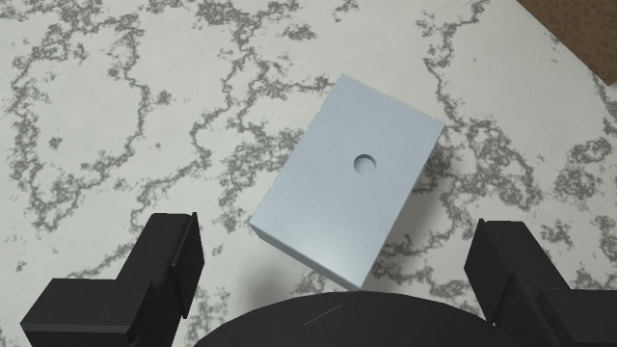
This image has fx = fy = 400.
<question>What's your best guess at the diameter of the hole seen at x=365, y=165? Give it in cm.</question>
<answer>0.9 cm</answer>
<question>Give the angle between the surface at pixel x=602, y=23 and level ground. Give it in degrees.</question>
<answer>90°</answer>
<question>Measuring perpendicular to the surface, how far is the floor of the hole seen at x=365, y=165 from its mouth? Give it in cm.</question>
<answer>0.4 cm</answer>
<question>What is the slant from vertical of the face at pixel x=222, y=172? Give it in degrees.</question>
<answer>90°</answer>
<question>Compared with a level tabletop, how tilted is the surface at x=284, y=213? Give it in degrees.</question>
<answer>0°</answer>
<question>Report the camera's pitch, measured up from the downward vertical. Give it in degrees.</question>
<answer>18°</answer>
